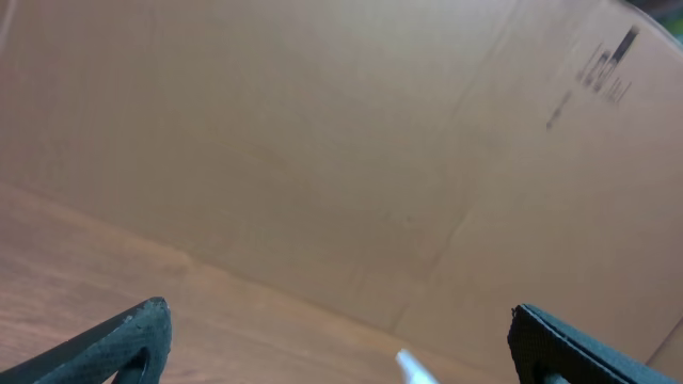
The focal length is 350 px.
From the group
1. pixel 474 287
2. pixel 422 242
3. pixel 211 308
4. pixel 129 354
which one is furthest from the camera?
pixel 474 287

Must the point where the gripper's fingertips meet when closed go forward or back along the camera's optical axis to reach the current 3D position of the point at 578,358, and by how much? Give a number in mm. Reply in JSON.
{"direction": "back", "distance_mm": 27}

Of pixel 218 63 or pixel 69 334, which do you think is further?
pixel 218 63

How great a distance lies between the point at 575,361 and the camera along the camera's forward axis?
0.226ft

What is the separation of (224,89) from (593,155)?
28.21 inches

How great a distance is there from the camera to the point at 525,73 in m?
0.628

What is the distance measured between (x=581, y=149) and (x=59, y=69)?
3.048 feet

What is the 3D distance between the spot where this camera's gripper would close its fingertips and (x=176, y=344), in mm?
433

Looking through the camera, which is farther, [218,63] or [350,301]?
[350,301]

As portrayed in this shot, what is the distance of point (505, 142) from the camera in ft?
2.160

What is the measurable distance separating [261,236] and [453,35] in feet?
1.607

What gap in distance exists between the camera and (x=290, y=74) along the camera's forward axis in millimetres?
573

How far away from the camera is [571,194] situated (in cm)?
70.9

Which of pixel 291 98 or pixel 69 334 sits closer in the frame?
pixel 69 334

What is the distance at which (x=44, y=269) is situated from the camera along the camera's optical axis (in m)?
0.440

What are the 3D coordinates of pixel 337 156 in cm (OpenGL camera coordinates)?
(-1.0, 6.6, -62.1)

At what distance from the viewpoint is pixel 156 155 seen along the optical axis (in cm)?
57.9

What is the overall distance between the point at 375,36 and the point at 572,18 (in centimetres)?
36.3

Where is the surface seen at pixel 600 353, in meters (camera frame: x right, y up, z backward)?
(0.049, -0.031, -0.066)

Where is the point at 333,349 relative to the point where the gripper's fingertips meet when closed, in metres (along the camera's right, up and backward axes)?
(-0.016, -0.236, -0.501)

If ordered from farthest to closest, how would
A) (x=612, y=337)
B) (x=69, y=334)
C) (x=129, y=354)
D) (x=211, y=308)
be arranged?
(x=612, y=337), (x=211, y=308), (x=69, y=334), (x=129, y=354)

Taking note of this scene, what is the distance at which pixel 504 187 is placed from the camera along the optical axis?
2.244 ft

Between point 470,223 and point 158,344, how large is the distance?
0.677m

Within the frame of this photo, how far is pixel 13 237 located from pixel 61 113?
202 mm

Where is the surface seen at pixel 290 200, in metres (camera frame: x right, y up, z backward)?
(-0.095, -0.012, -0.631)

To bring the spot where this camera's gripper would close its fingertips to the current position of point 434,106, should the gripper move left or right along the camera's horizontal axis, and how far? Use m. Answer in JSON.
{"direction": "right", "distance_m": 0.165}

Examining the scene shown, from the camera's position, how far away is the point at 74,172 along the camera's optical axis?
568 millimetres
